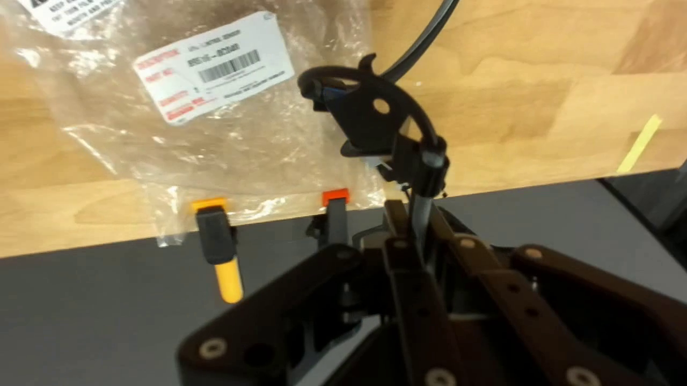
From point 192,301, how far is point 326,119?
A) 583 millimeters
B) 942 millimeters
A
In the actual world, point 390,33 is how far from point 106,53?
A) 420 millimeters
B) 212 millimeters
B
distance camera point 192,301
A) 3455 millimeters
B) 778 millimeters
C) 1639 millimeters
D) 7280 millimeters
B
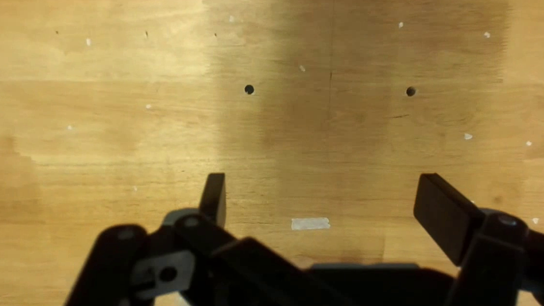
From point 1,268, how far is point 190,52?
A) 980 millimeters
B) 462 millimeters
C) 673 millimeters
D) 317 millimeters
D
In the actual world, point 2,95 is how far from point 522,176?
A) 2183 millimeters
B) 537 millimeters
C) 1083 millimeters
B
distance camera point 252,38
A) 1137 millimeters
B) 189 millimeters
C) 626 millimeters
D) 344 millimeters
D
